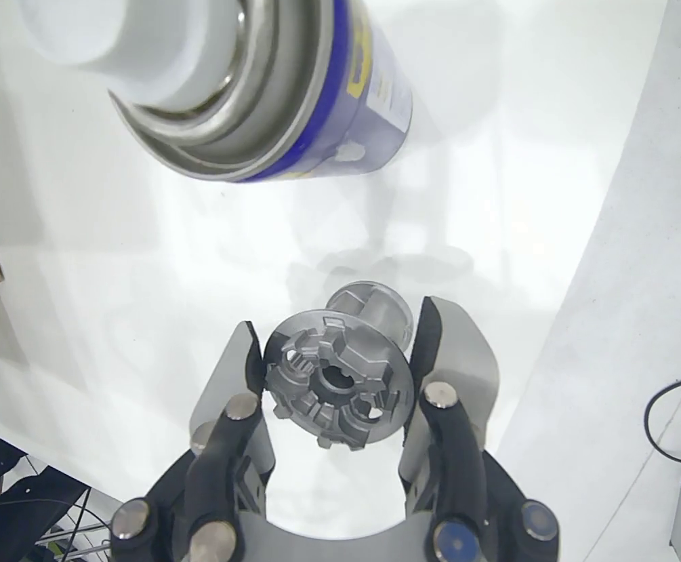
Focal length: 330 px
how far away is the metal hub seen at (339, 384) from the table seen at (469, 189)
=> Just about 0.09 m.
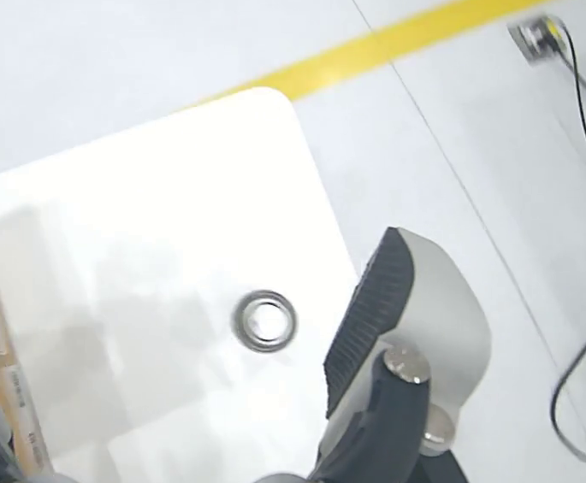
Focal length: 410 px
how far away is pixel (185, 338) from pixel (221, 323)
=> Just about 0.04 m.
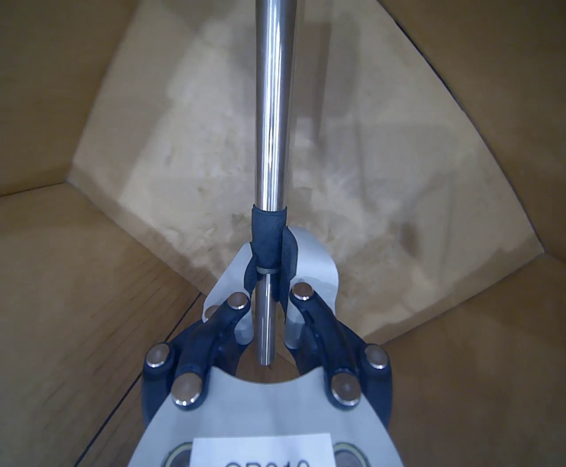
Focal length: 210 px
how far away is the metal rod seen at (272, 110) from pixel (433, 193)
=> Just about 0.12 m.
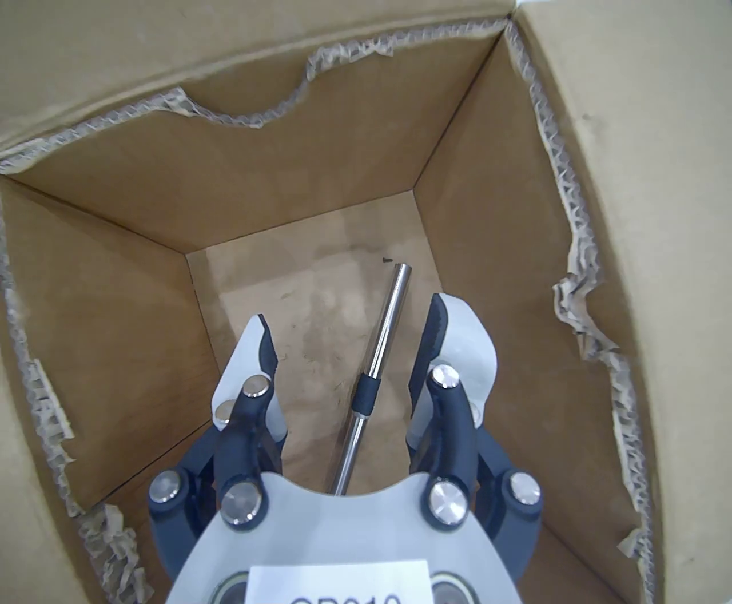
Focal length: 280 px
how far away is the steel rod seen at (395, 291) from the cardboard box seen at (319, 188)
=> Just about 0.11 m.
